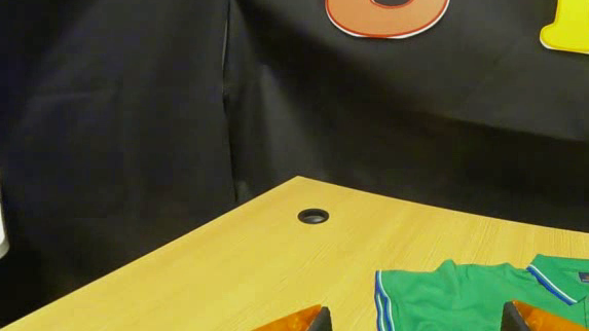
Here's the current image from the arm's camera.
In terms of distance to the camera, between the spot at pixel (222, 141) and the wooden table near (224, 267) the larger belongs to the spot at pixel (222, 141).
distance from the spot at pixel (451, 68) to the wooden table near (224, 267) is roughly 0.523 m
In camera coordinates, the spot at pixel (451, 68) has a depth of 0.509 m.
